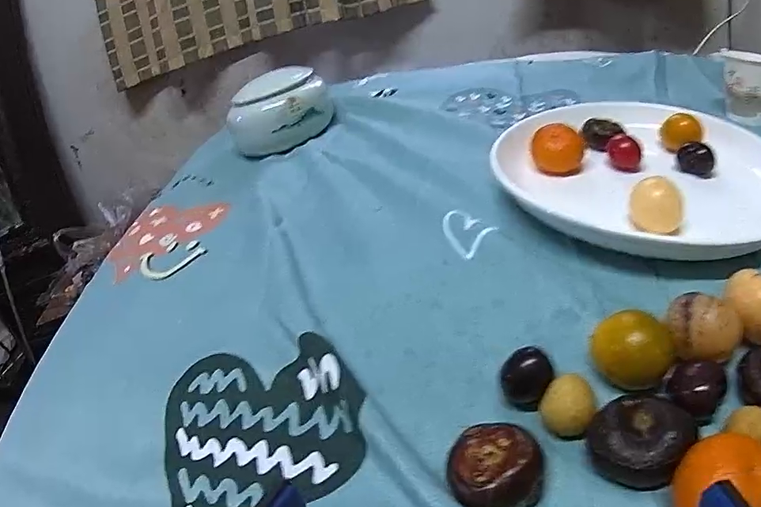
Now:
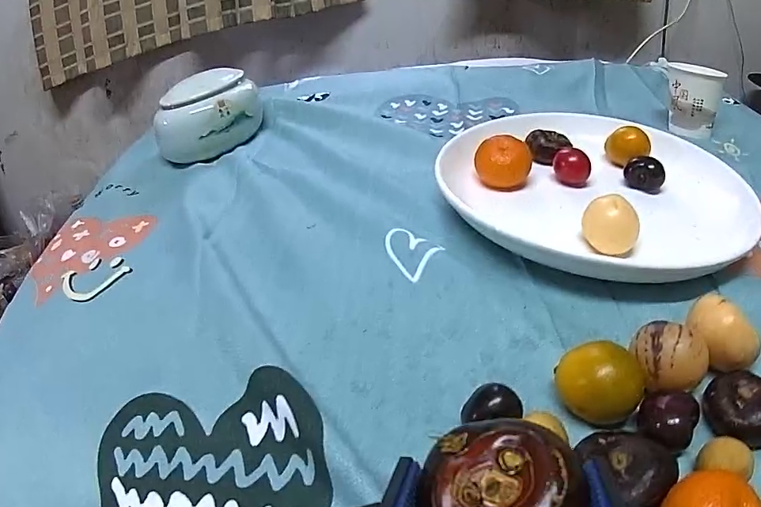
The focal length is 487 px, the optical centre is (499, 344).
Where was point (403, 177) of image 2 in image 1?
[462, 165]
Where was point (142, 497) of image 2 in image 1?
[202, 443]
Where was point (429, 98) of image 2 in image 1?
[493, 91]
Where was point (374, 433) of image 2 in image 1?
[421, 391]
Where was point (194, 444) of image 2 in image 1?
[254, 398]
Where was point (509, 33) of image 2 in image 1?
[577, 28]
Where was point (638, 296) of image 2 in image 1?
[681, 272]
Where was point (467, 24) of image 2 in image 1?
[535, 20]
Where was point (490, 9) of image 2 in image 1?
[556, 4]
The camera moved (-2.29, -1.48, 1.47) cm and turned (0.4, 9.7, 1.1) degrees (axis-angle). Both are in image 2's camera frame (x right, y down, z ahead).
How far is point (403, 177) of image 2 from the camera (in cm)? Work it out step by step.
Same point in image 1: (462, 165)
Lens distortion: too large to triangulate
Depth ≈ 38.9 cm
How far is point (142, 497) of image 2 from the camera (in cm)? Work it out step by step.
Same point in image 1: (202, 443)
Lens distortion: too large to triangulate
Depth ≈ 17.9 cm
